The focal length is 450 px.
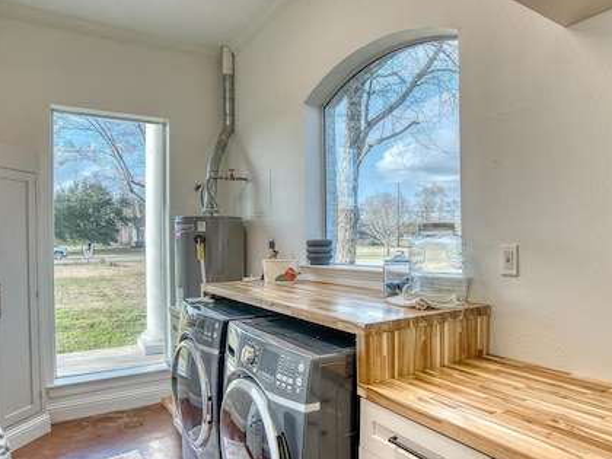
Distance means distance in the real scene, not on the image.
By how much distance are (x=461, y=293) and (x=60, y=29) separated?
3.30 m

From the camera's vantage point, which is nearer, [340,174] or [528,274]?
[528,274]

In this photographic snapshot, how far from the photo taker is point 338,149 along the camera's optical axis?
9.41ft

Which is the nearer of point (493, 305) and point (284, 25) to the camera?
point (493, 305)

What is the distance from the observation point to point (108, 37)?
3429mm

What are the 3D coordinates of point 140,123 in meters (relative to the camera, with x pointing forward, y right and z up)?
(3.68, -1.36, 0.87)

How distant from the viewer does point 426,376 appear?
144 centimetres

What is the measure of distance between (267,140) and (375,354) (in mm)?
2222

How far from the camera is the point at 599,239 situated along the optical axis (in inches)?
55.7

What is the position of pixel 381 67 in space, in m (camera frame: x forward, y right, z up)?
(2.57, 0.42, 0.91)

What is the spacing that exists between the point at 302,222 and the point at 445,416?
189 cm

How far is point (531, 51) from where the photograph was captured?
162 cm

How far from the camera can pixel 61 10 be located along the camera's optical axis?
10.4ft

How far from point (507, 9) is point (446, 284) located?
3.49ft

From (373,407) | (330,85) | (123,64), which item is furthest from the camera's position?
(123,64)

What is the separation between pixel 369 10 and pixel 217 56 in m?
1.88

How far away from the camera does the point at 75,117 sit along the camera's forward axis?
3.43 meters

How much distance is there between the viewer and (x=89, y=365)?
11.4 feet

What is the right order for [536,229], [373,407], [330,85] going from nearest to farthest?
[373,407] < [536,229] < [330,85]

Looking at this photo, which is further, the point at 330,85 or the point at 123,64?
the point at 123,64

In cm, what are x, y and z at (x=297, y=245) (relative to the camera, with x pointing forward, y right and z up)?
(295, -6, -11)

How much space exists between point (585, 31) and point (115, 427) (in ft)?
11.1

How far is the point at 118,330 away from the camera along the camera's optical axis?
363cm
